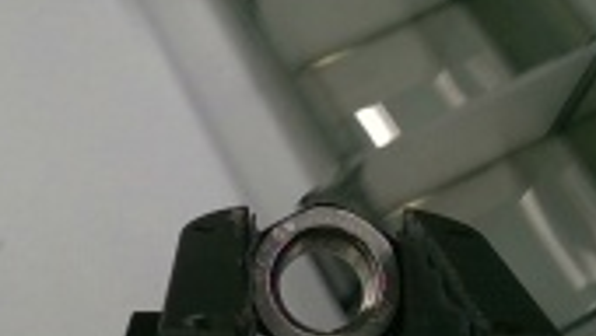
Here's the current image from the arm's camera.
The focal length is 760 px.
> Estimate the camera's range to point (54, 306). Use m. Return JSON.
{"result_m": 0.188}
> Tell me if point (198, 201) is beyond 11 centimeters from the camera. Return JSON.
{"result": true}
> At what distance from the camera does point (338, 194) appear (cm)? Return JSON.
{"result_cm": 16.4}
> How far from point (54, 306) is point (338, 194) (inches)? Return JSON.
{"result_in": 3.2}
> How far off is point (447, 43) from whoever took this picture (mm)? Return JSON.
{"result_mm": 216}
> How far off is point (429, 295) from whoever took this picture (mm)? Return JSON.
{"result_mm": 81}
